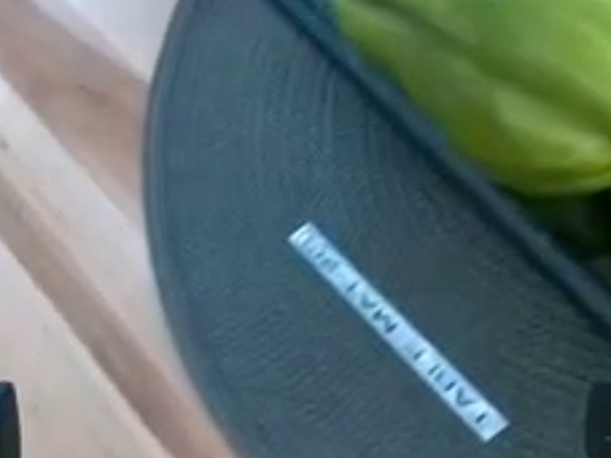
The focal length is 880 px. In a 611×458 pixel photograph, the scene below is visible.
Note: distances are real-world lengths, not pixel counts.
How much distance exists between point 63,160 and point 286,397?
13.8 centimetres

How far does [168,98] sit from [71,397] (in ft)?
0.402

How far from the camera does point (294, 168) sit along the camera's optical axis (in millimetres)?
322

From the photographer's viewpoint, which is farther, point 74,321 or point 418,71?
point 74,321

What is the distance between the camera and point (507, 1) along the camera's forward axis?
23.0 cm

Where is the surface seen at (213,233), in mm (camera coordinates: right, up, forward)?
(-35, -2, 322)

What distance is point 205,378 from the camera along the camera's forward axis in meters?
0.306

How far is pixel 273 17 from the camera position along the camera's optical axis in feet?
1.128

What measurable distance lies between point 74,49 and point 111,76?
0.024m

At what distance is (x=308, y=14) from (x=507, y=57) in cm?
12.8

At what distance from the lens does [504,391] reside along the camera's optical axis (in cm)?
28.4

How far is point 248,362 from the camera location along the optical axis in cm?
30.4

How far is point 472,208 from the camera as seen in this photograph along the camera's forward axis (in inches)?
11.97

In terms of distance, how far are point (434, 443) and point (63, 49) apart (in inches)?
8.83

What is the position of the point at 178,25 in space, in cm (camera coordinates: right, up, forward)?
(-5.2, 8.2, 35.4)

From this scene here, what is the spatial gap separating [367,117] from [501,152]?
9.5cm

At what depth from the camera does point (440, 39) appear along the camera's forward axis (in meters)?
0.239

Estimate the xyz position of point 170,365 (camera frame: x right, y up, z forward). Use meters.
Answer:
(-0.049, -0.049, 0.311)

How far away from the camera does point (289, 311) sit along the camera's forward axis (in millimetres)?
307
